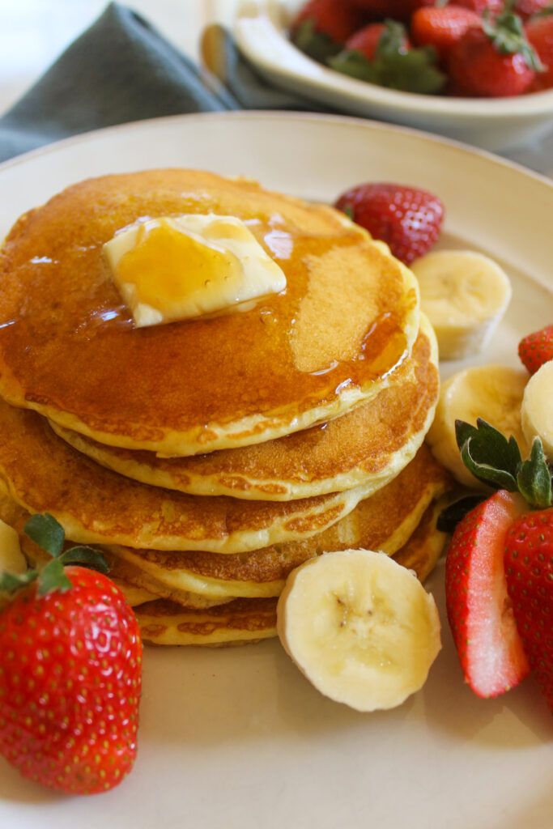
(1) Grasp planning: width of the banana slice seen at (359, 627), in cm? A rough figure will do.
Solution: 3 centimeters
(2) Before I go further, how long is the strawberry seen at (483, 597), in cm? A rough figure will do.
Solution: 4 centimeters
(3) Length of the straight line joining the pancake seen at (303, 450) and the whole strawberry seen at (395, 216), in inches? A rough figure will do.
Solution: 4 inches
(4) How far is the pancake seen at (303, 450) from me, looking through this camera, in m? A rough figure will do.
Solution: 0.24 meters
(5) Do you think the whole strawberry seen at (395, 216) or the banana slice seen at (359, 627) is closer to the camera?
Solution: The banana slice
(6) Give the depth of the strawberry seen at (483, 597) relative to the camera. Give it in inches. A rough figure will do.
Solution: 9 inches
